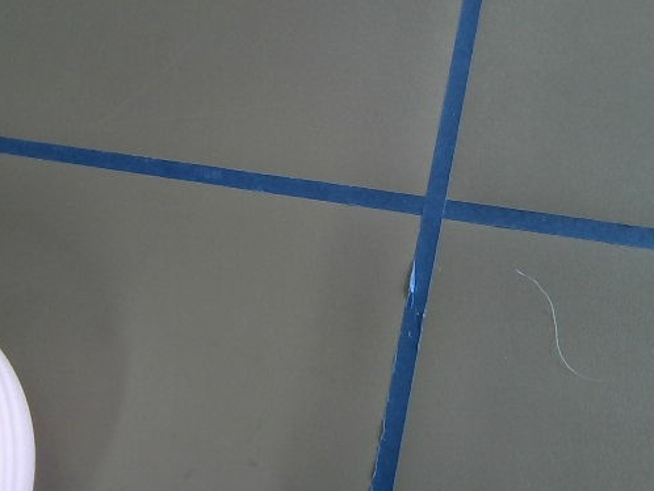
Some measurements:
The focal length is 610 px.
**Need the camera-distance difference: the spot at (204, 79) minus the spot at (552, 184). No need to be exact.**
5 cm.

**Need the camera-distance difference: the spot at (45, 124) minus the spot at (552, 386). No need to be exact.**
9 cm.

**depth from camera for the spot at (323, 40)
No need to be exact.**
34 cm.

